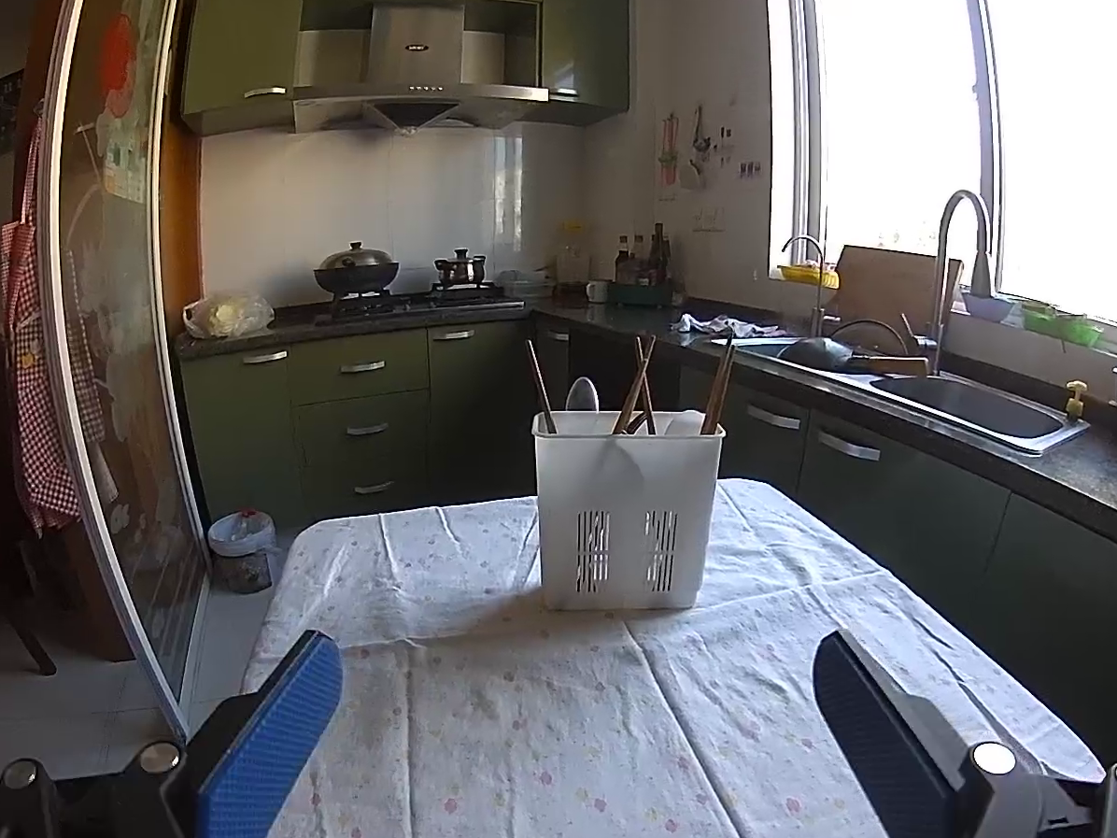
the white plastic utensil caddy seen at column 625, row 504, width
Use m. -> 0.13m or so.
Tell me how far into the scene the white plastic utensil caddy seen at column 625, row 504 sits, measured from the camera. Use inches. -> Its depth is about 17in.
